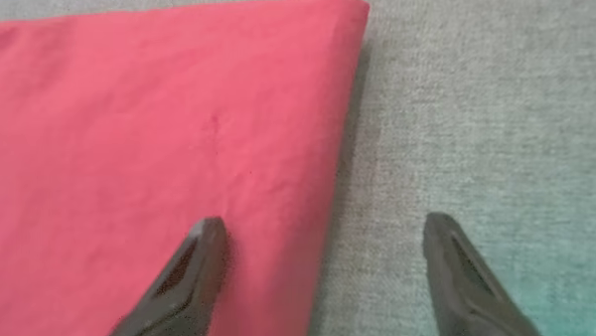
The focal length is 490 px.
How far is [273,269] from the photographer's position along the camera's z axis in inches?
4.07

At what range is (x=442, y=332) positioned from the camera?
0.281ft

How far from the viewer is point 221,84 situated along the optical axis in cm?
12.9

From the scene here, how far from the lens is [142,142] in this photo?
0.126 meters

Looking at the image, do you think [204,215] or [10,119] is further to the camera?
[10,119]

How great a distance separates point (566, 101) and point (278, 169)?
70mm

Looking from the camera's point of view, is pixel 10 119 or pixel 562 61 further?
pixel 10 119

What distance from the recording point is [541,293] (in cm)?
9.8

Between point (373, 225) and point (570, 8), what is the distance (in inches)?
3.02

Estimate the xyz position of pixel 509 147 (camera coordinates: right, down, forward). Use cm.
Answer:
(5.0, -0.5, 11.5)

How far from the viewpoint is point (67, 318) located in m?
0.112

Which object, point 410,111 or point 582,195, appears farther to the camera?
point 410,111

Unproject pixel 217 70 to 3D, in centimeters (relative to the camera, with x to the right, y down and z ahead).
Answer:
(-2.1, -2.6, 13.2)

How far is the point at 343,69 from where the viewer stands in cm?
12.6

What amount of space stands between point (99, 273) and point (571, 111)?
0.117 metres

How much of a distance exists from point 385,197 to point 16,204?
9.6 centimetres

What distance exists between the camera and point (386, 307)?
109 millimetres

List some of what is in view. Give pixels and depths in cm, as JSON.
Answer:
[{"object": "red cloth", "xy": [77, 193], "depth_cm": 12.5}]
